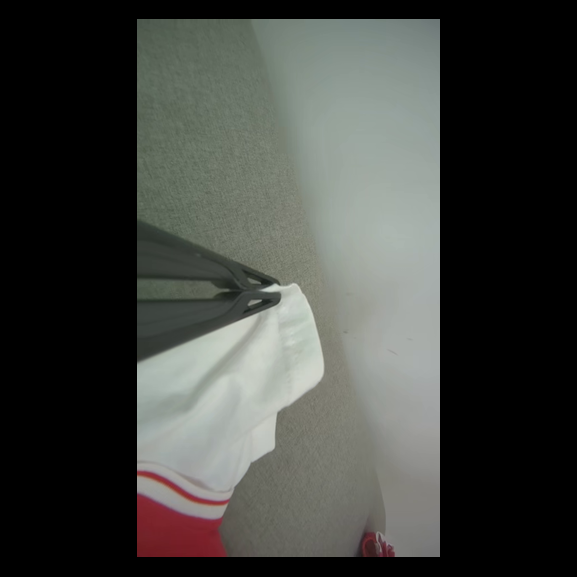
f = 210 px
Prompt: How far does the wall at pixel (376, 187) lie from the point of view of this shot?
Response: 28 centimeters.

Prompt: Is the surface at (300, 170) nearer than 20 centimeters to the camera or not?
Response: Nope.

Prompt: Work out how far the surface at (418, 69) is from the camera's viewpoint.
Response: 20 centimeters.

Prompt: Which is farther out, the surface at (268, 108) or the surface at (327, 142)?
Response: The surface at (327, 142).

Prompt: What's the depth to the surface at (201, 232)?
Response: 14 centimeters.

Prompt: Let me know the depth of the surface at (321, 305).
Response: 24 centimeters.

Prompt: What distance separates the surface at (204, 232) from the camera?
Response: 14 centimeters.

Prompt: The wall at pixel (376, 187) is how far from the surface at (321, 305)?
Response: 18 centimeters.

